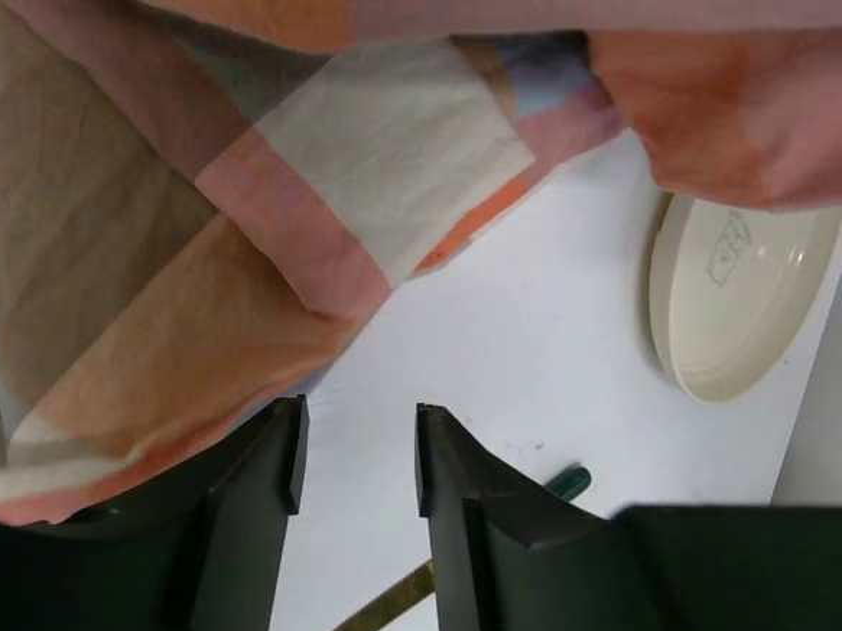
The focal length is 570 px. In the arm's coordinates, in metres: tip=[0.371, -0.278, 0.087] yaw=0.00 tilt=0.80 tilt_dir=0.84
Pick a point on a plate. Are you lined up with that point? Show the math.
Plate: pixel (737, 275)
Going straight down, the gripper lands at: (304, 380)
Error right in the image ≈ 0.339 m
Error up in the image ≈ -0.005 m (measured in the arm's xy plane; from this camera angle, the point appears above the landing spot)
Image right, in the arm's axes = (cos(yaw), sin(yaw)) = (cos(0.00), sin(0.00)) = (1.000, 0.000)
Image up, in the arm's axes = (-sin(yaw), cos(yaw)) = (0.000, 1.000)
Move = error right × image right + error up × image up = 0.339 × (1.000, 0.000) + (-0.005) × (0.000, 1.000) = (0.339, -0.005) m
Target = tip + move = (0.371, -0.278) + (0.339, -0.005) = (0.710, -0.283) m
Distance to move = √(0.339² + (-0.005)²) = 0.339 m
Lined up (within 0.02 m)? 0.339 ≥ 0.02, so no
